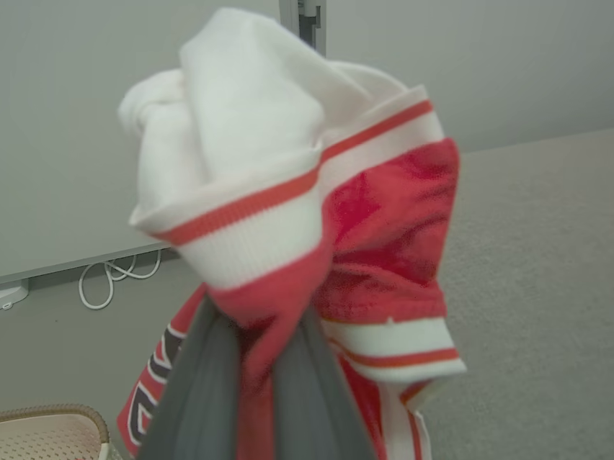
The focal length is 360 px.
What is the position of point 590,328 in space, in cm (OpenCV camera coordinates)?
(19.3, 6.7, 26.2)

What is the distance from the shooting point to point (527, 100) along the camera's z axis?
785mm

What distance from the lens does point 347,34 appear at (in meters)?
0.60

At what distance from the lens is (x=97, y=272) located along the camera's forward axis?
809 mm

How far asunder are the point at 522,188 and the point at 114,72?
23.20 inches

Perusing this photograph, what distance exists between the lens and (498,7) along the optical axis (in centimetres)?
63.4

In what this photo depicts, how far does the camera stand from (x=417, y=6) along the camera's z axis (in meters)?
0.60

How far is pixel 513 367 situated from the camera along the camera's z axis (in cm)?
24.7

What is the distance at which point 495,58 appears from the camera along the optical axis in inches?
27.53

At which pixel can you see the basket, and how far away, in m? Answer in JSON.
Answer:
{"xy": [4, 442], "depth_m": 0.432}

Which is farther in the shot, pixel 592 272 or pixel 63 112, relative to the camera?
pixel 63 112

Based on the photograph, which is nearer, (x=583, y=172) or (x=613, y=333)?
(x=613, y=333)

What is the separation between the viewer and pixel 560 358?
248 mm

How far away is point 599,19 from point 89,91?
95.2 cm

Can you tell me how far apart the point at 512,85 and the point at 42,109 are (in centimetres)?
88.9

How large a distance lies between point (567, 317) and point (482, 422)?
0.344ft

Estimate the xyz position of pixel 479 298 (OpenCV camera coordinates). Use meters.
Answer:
(0.130, 0.052, 0.288)

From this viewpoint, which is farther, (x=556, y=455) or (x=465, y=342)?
(x=465, y=342)

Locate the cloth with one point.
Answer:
(306,197)
